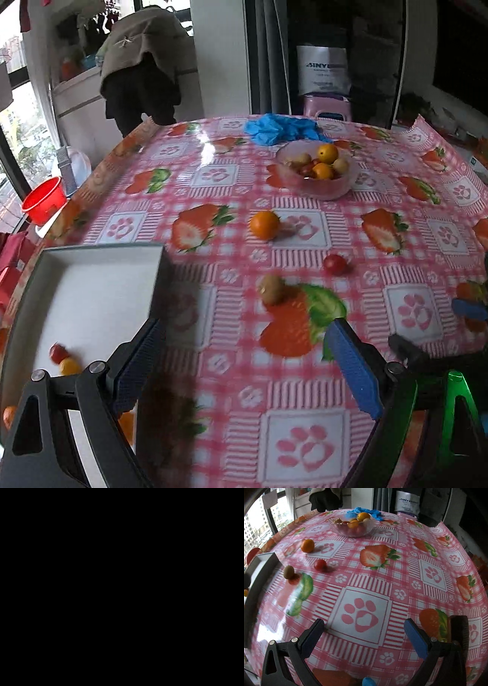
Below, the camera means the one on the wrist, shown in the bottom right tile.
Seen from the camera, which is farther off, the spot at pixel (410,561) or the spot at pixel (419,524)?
It would be the spot at pixel (419,524).
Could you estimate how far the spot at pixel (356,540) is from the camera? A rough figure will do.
The camera is 0.21 metres from the spot at pixel (356,540).
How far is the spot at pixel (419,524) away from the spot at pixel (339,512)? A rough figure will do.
Best guess: 0.43 metres.
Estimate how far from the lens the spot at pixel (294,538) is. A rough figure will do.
About 0.25 metres.
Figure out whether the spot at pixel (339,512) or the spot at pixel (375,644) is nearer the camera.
It looks like the spot at pixel (375,644) is nearer.
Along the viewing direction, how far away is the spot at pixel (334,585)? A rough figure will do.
0.14 metres.
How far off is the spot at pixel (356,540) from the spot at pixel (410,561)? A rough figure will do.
Close to 0.13 metres.
